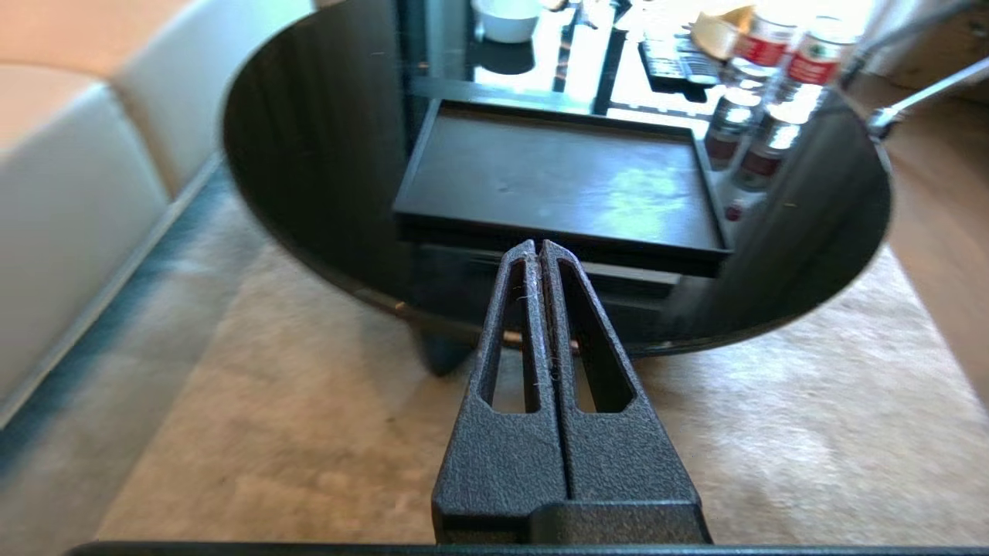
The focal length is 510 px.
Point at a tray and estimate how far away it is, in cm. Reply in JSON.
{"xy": [589, 182], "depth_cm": 59.2}
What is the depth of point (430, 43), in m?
0.829
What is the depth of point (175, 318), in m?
0.982
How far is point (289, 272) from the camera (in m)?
1.059
